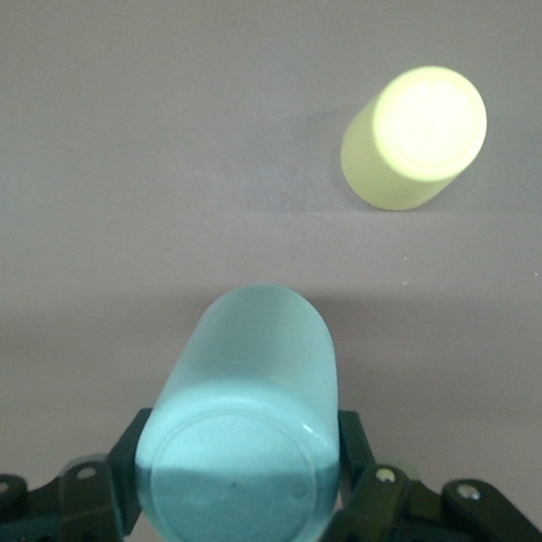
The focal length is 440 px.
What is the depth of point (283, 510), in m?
0.12
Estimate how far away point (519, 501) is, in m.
0.31
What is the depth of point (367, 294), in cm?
30.4
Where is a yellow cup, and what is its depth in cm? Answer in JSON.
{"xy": [419, 134], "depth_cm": 21.6}
